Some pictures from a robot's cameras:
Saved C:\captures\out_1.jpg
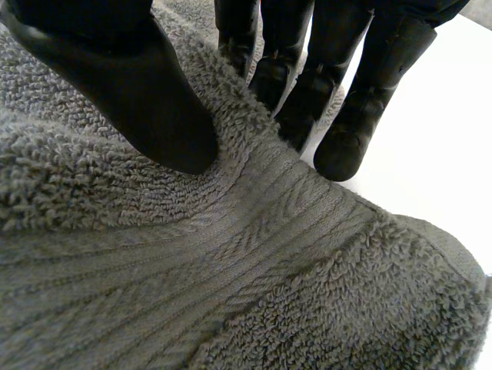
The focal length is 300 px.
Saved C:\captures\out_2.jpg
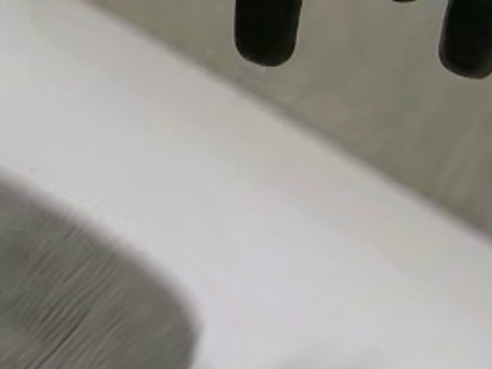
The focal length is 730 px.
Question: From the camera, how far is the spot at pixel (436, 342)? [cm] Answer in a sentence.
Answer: As far as I can tell, the spot at pixel (436, 342) is 42 cm from the camera.

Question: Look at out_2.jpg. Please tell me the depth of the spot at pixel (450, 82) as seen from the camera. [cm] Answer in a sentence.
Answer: Measured from the camera, the spot at pixel (450, 82) is 63 cm away.

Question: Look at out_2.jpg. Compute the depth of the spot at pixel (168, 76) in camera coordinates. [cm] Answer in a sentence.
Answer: The camera sees the spot at pixel (168, 76) at a depth of 71 cm.

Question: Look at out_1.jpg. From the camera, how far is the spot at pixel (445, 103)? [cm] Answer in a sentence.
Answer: From where the picture was taken, the spot at pixel (445, 103) is about 28 cm away.

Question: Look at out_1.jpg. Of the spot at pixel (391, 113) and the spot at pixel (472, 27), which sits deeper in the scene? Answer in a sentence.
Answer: Of the spot at pixel (391, 113) and the spot at pixel (472, 27), the more distant from the viewpoint is the spot at pixel (472, 27).

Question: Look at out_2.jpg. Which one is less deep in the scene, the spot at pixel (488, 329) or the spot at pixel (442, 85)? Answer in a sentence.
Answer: Checking the spot at pixel (488, 329) against the spot at pixel (442, 85), the one with less depth is the spot at pixel (488, 329).

